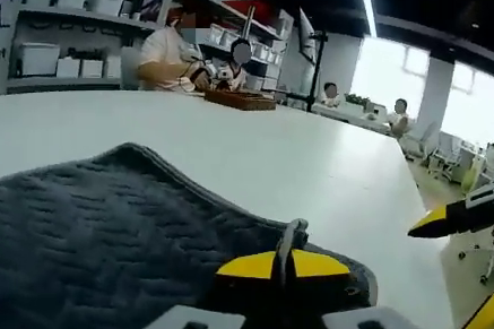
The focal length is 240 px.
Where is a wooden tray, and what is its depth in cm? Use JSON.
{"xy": [244, 101], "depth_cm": 108.1}
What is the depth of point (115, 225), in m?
0.160
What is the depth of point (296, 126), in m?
0.955
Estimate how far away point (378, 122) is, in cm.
321.1
